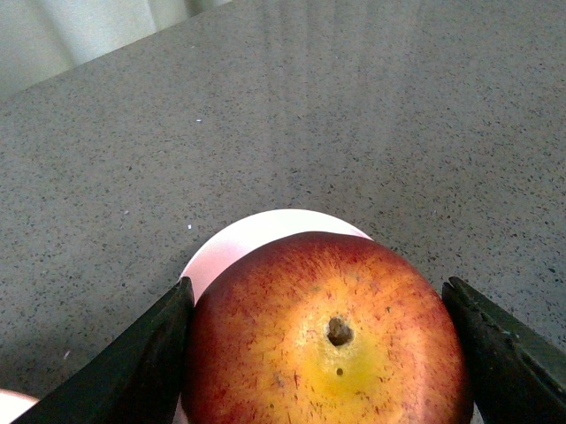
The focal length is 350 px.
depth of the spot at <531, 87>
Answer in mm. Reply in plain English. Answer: From the viewpoint of this photo, the spot at <531, 87> is 330 mm away.
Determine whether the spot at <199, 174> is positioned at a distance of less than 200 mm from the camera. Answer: no
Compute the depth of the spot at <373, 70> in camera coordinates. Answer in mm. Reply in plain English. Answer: The distance from the camera to the spot at <373, 70> is 354 mm.
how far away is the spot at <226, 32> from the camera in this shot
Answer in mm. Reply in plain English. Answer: The distance from the camera to the spot at <226, 32> is 406 mm.
